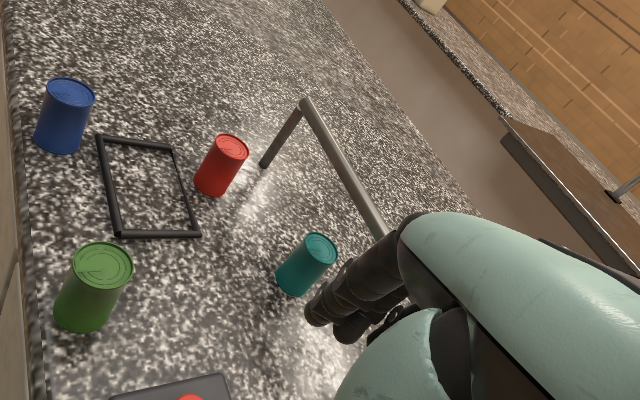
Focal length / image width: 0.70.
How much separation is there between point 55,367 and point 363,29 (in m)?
3.083

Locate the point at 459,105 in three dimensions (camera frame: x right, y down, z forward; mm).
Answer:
(788, -534, 2568)

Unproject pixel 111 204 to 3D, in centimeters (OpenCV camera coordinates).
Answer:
(-27.8, 0.6, 60.6)

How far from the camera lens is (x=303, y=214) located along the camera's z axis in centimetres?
84.5

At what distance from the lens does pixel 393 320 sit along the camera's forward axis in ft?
0.676

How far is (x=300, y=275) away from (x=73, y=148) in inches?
14.43

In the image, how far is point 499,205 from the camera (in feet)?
7.746

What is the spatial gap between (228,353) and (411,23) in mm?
2718

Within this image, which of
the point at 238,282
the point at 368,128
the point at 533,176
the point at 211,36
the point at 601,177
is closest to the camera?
the point at 238,282

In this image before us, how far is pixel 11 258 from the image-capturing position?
2.031ft

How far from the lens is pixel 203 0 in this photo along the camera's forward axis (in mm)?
1237

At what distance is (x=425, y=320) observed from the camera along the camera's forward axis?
0.090 m

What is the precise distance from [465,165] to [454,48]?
2.189ft

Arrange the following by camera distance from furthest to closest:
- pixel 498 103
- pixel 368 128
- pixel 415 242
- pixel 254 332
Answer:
pixel 498 103
pixel 368 128
pixel 254 332
pixel 415 242

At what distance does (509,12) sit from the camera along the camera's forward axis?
120.85 inches

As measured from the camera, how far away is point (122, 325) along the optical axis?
0.518 meters

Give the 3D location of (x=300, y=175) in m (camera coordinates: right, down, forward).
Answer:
(-0.040, -0.050, 0.927)

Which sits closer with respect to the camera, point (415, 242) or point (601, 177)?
point (415, 242)

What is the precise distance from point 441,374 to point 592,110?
306.7 centimetres

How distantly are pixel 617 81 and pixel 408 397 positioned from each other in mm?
3076

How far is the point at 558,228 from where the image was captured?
2.139m

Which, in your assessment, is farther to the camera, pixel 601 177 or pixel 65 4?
pixel 601 177
